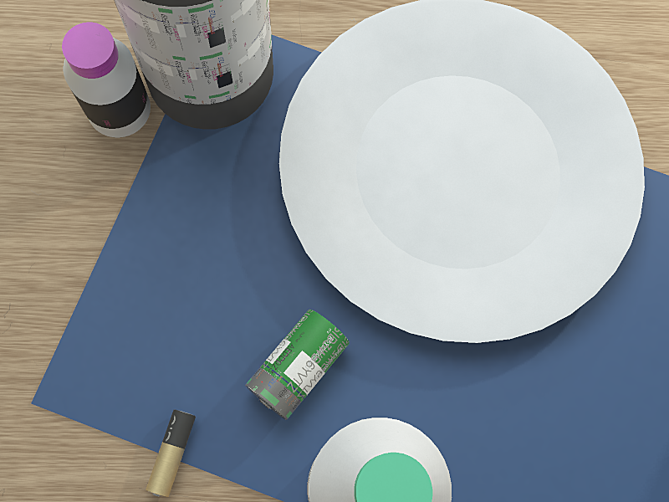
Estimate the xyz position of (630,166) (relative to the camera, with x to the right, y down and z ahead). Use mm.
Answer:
(195, -56, 564)

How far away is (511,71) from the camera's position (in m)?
0.590

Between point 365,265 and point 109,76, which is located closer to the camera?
point 109,76

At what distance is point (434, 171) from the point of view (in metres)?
0.573

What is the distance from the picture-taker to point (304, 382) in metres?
0.509

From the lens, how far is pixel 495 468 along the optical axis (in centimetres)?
52.8

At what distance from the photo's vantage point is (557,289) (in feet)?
1.783

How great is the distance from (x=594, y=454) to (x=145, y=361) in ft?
0.942

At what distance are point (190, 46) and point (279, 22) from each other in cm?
14.9

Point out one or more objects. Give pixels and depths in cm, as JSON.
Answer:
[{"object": "plate", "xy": [462, 170], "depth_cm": 57.4}, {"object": "bottle", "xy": [104, 80], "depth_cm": 51.0}, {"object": "battery", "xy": [298, 364], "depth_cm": 50.7}]

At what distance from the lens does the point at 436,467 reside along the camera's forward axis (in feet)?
1.245

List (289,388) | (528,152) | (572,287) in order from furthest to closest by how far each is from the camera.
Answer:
(528,152) → (572,287) → (289,388)

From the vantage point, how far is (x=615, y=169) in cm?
56.6

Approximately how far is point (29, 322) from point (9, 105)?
151mm

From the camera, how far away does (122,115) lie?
0.548 metres

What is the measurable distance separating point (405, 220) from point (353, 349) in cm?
9.2

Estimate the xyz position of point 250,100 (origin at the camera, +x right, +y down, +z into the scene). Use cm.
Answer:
(-5.6, -9.9, 56.4)

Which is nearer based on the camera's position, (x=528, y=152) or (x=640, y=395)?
(x=640, y=395)
